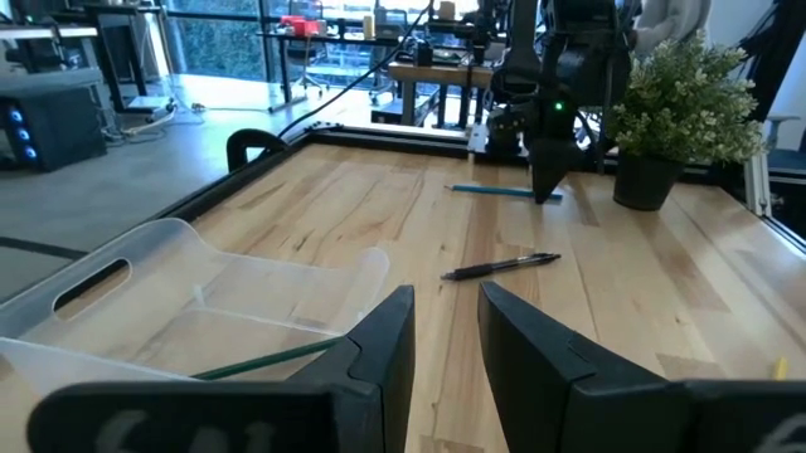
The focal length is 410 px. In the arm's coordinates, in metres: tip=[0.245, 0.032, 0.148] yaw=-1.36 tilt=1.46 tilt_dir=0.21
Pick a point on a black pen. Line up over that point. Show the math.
Black pen: at (542, 258)
Spot straight below the gripper: below the picture
Offset right in the picture: about 0.144 m
Offset up in the picture: about 0.293 m
Picture right, in the arm's axes = (cos(yaw), sin(yaw)) = (cos(-1.36), sin(-1.36)) = (0.209, -0.978)
Picture up, in the arm's axes = (-sin(yaw), cos(yaw)) = (0.978, 0.209)
Move = offset right * picture right + offset up * picture up = 0.144 * (0.209, -0.978) + 0.293 * (0.978, 0.209) = (0.317, -0.080) m
New position = tip + move = (0.245, 0.032) + (0.317, -0.080) = (0.562, -0.048) m
Distance to move = sqrt(0.317^2 + (-0.080)^2) = 0.327 m
Lined up before moving (within 0.02 m)? 0.327 >= 0.02, so no
